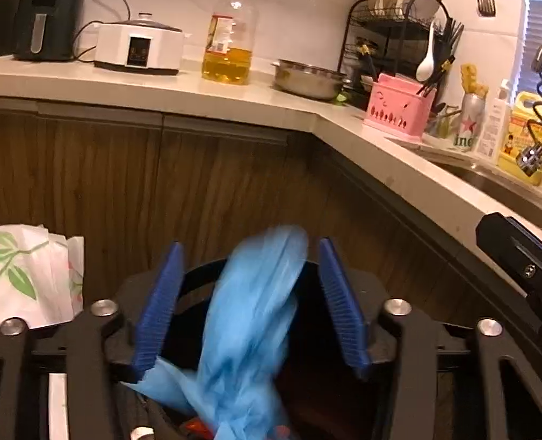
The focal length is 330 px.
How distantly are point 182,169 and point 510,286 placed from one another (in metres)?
0.66

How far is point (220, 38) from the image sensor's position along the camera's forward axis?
0.87m

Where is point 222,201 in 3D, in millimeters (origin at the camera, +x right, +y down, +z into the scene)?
(-115, -44, 777)

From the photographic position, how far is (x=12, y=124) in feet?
1.74

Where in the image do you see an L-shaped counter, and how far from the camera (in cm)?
(159,87), 59.2 cm

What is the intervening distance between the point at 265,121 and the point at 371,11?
74.5 centimetres

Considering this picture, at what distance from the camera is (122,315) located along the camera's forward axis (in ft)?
0.26

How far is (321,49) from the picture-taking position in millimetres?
1182

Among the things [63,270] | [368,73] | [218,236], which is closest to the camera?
[63,270]

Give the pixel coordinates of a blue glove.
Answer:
(251, 361)

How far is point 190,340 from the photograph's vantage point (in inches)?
11.37

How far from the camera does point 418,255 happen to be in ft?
1.45

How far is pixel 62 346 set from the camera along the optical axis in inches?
2.64

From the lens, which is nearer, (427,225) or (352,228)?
(427,225)

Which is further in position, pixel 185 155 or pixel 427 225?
pixel 185 155

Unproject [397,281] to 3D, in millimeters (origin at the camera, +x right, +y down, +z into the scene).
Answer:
(195, 101, 478)

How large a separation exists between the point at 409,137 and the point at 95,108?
0.69 metres

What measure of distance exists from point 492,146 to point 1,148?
124.1 centimetres

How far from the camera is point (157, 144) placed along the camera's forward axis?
66.1 cm
